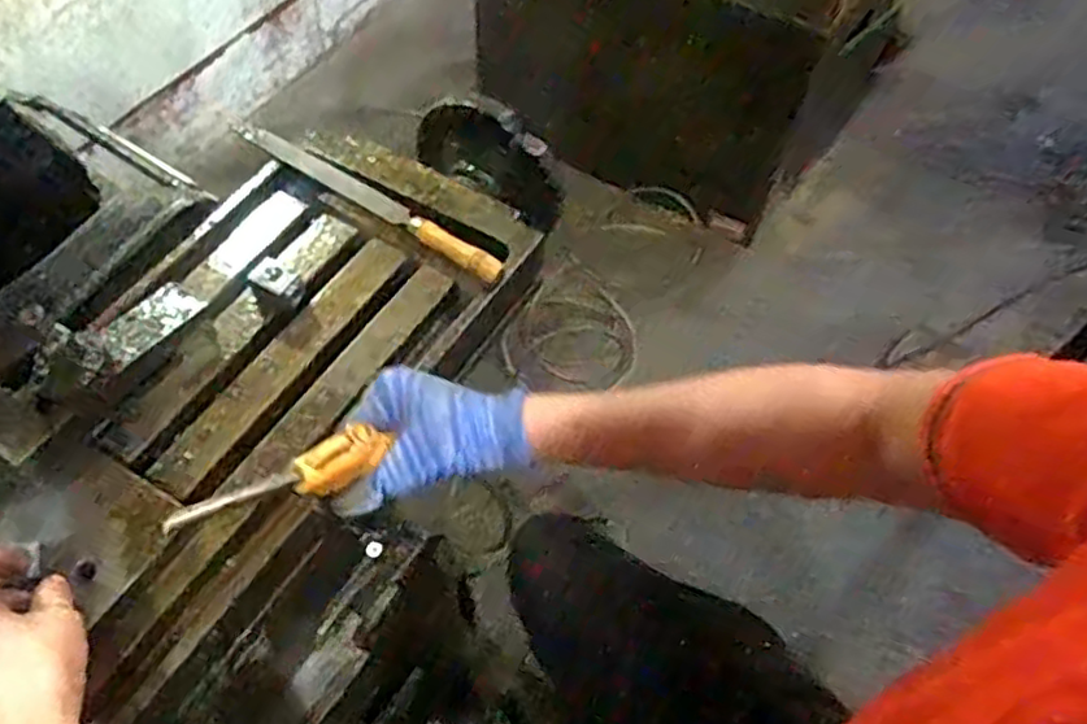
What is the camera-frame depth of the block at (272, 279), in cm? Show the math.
Edge pixels: (254, 267), (301, 300)
Actual span across the view: about 4.2 cm
Span in pixels = sqrt((301 - 254)^2 + (300 - 267)^2) = 57 px
Focal length: about 790 px
Depth = focal length * actual span / span in pixels = 790 * 4.2 / 57 = 58.2 cm
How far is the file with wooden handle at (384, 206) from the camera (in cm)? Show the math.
Edge pixels: (243, 125), (499, 279)
Actual span across the view: about 24.0 cm
Span in pixels = sqrt((499 - 243)^2 + (279 - 125)^2) = 299 px
Depth = focal length * actual span / span in pixels = 790 * 24.0 / 299 = 63.4 cm
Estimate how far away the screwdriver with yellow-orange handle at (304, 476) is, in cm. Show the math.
Edge pixels: (165, 533), (375, 429)
Actual span across the view: about 11.8 cm
Span in pixels = sqrt((375 - 165)^2 + (533 - 429)^2) = 234 px
Depth = focal length * actual span / span in pixels = 790 * 11.8 / 234 = 39.8 cm
